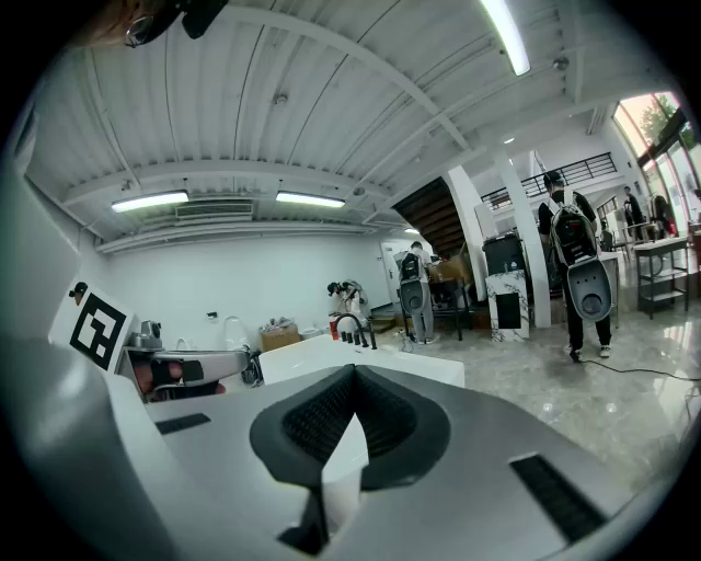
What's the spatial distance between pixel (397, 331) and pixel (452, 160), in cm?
About 396.6 cm.
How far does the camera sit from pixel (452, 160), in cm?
About 253.1 cm.
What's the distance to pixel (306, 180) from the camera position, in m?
About 2.747 m.
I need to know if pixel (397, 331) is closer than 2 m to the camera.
No.
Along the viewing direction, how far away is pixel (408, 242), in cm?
About 749.3 cm.
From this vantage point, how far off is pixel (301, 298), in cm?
About 440.1 cm.
